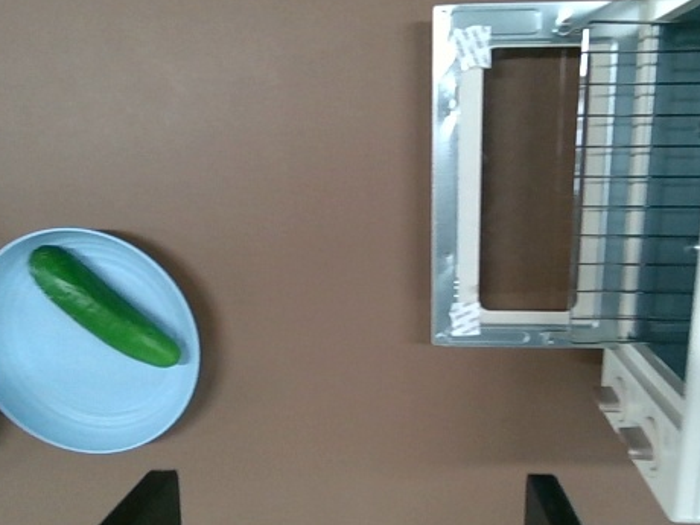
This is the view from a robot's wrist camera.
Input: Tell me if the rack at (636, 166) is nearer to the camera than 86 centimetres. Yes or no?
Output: yes
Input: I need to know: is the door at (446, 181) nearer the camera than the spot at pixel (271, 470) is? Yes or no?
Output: yes
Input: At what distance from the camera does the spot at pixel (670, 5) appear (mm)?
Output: Roughly 378 millimetres.
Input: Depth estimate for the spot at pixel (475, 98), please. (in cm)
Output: Somewhere near 47.6 centimetres.
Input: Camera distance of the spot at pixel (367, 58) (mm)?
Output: Its depth is about 517 millimetres.
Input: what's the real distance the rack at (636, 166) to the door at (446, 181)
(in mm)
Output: 156 millimetres
